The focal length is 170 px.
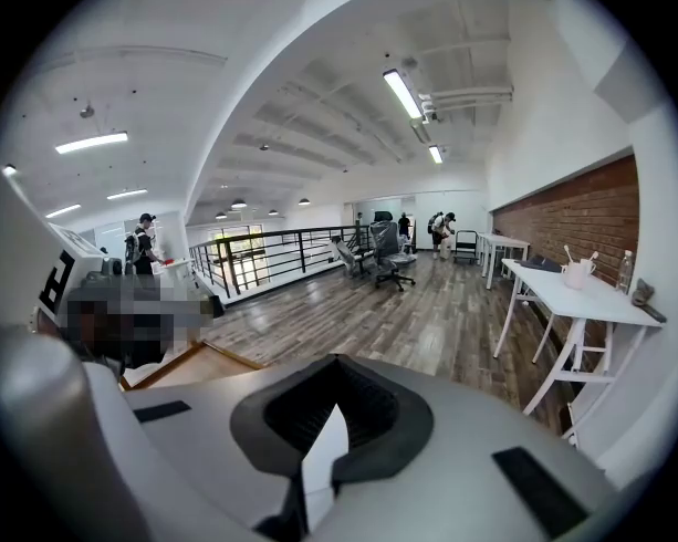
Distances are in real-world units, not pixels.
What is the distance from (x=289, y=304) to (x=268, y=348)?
91.4 centimetres

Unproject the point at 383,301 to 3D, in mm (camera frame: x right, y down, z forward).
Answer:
(579, 398, 2111)

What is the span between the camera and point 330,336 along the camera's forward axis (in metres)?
1.48

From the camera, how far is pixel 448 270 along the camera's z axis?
3188 mm

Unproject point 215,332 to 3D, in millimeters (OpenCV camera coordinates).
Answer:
(-1403, 688, 1562)

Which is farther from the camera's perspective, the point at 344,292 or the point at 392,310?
the point at 344,292

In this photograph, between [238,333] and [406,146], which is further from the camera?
[406,146]

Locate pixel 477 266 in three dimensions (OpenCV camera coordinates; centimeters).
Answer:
(332.4, -13.6, 332.2)

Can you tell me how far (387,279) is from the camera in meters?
2.65

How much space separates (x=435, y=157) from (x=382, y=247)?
11.424 feet

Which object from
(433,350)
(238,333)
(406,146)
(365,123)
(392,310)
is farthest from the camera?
(406,146)

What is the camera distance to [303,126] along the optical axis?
3119 mm

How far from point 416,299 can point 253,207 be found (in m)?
6.17

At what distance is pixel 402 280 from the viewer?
9.306ft

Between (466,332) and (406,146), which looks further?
(406,146)

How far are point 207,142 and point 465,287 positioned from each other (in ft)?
14.16

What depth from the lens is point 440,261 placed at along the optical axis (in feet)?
13.21

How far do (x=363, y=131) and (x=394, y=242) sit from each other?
3.01 metres

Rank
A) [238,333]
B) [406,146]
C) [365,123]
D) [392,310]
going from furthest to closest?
[406,146] → [365,123] → [392,310] → [238,333]

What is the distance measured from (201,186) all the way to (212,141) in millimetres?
1605

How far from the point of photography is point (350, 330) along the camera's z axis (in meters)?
1.56

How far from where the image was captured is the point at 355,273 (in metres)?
3.13

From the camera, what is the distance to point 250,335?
152.7 centimetres
